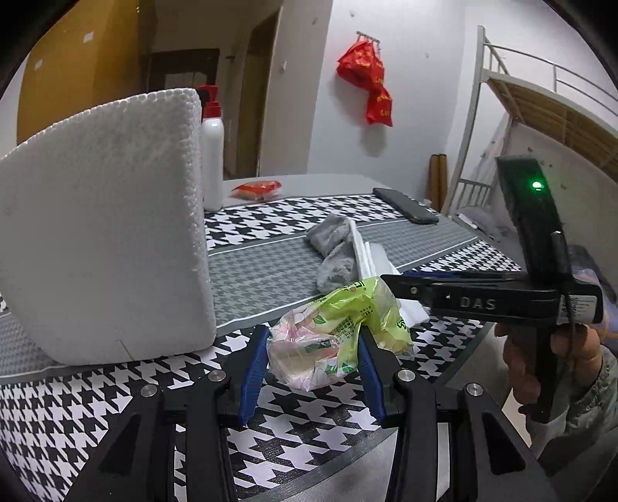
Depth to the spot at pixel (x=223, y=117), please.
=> 2908 mm.
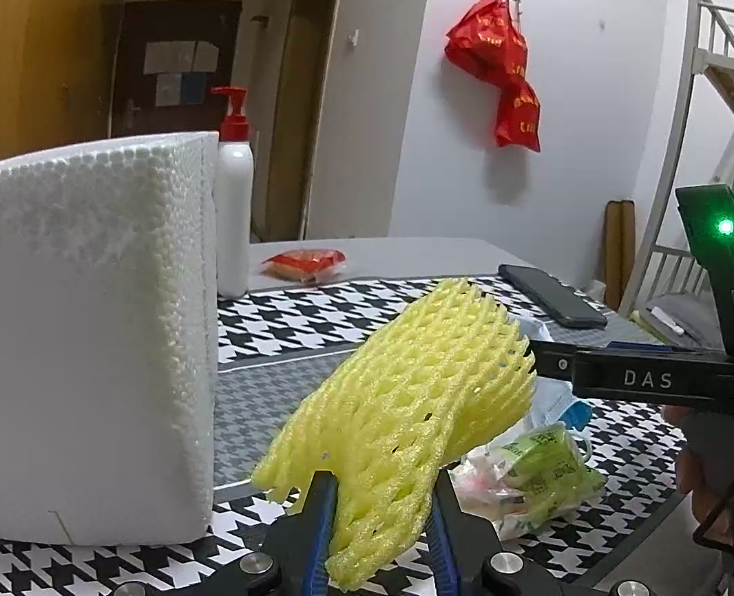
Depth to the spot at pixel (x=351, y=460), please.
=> 101 mm.
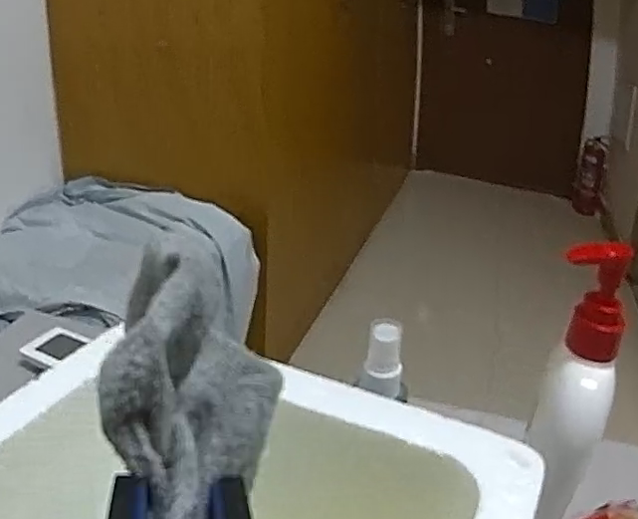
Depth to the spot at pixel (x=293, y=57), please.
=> 1469 mm.
